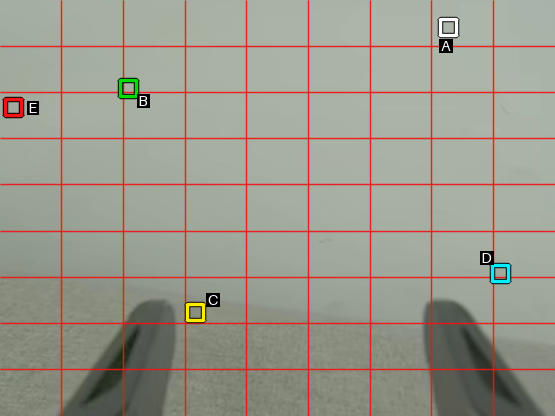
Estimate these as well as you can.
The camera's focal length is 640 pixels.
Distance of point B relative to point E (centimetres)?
11.4
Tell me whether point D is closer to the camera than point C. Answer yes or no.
No
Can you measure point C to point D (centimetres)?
32.1
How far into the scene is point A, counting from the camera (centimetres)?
52.1
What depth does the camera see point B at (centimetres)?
57.3
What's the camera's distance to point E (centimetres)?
59.4
